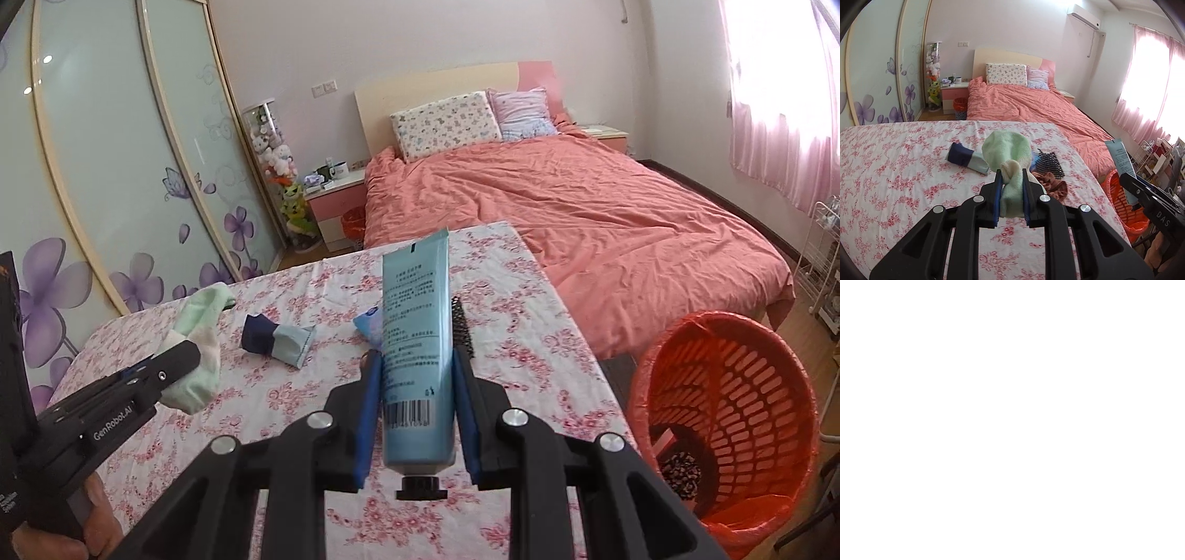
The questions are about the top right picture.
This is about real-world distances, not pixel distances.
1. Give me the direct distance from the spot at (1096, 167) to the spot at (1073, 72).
8.1 ft
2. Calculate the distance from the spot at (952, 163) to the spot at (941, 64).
7.1 ft
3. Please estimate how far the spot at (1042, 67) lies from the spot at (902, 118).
7.7 ft
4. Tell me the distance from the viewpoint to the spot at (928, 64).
4.8 ft
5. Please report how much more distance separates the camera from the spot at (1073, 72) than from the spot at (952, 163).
6.9 ft
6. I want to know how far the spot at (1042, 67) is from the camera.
6.9 ft
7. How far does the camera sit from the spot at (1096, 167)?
2.5 ft
